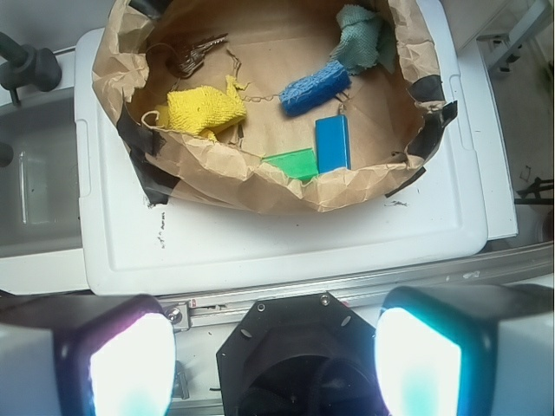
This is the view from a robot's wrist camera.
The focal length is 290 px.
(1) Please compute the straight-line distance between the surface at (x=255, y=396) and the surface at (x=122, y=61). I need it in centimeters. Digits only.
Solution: 25.3
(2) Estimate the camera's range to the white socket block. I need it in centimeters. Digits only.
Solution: Not in this picture
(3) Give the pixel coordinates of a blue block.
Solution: (x=333, y=143)
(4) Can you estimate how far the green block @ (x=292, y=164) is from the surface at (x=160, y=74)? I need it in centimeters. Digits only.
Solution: 16.7
